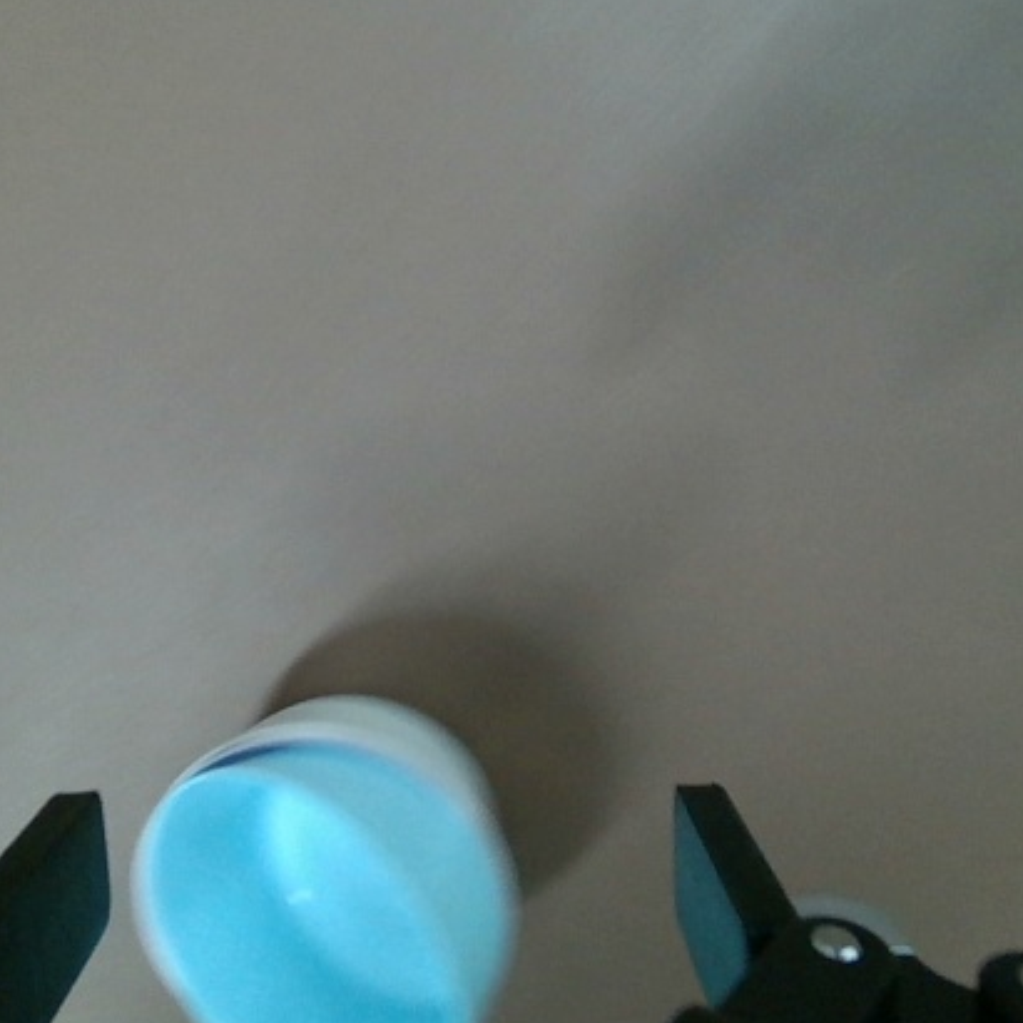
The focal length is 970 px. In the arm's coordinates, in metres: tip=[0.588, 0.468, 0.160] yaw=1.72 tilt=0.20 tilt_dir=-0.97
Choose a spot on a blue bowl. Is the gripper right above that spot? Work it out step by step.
Blue bowl: at (312, 924)
Spot straight below the gripper: (502, 540)
Error right in the image ≈ -0.056 m
Error up in the image ≈ -0.120 m
Image right, in the arm's axes = (cos(yaw), sin(yaw)) = (cos(1.72), sin(1.72)) = (-0.149, 0.989)
Image up, in the arm's axes = (-sin(yaw), cos(yaw)) = (-0.989, -0.149)
Move = error right * image right + error up * image up = -0.056 * (-0.149, 0.989) + (-0.120) * (-0.989, -0.149) = (0.127, -0.038) m
Target = tip + move = (0.588, 0.468) + (0.127, -0.038) = (0.715, 0.430) m
Length of the move = sqrt(0.127^2 + (-0.038)^2) = 0.133 m
Lined up (within 0.02 m)? 0.133 >= 0.02, so no
